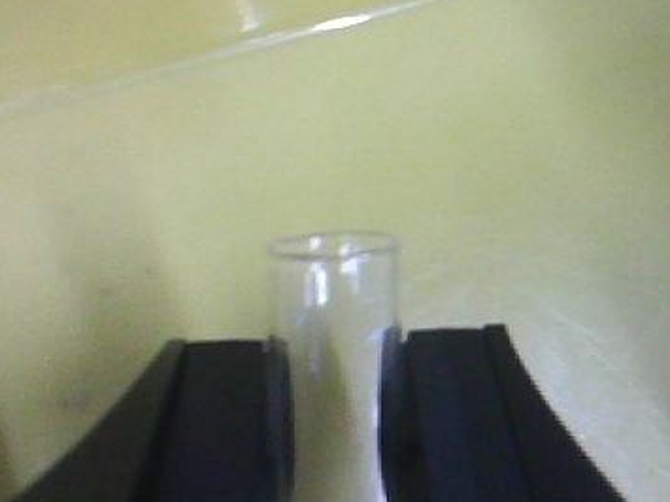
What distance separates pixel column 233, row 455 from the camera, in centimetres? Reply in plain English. From the lens, pixel column 233, row 455 is about 9.2 cm away.
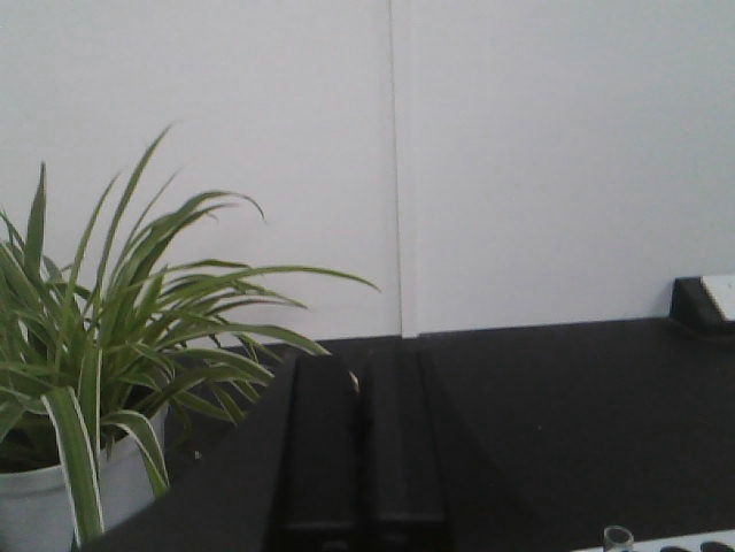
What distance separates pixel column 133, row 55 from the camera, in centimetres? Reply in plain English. From the lens, pixel column 133, row 55 is about 76.5 cm away.
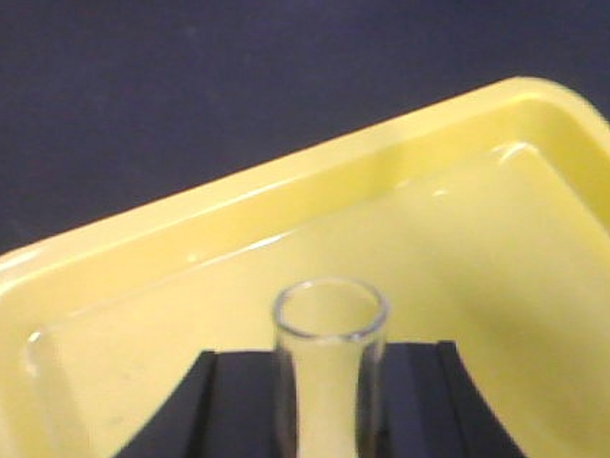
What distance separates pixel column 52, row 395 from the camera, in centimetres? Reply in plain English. From the lens, pixel column 52, row 395 is about 29.3 cm away.
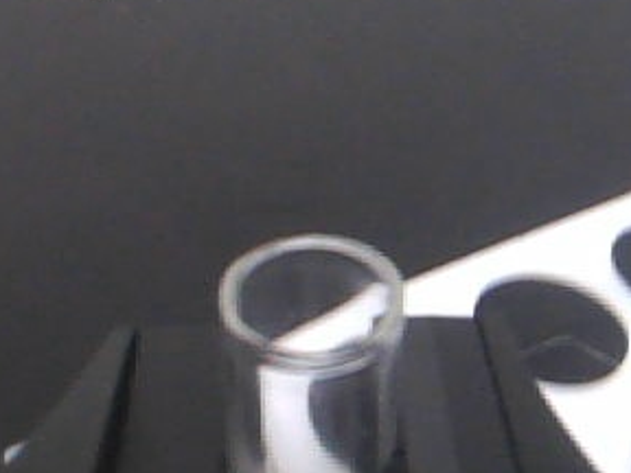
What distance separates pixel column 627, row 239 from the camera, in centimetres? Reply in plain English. From the lens, pixel column 627, row 239 is about 18.5 cm away.
